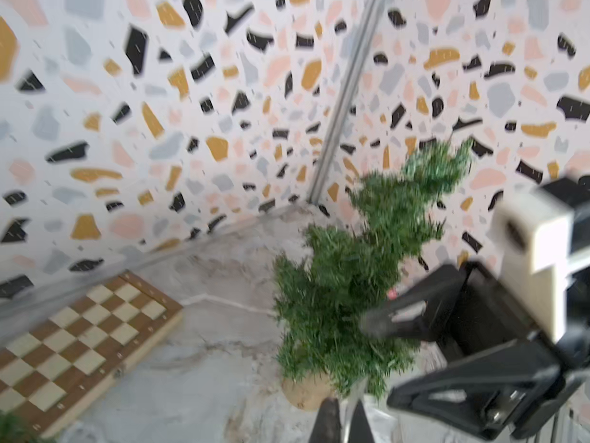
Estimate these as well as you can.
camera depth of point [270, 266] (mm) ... 720
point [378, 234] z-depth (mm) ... 323
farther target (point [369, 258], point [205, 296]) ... point [205, 296]
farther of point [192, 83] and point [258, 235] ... point [258, 235]
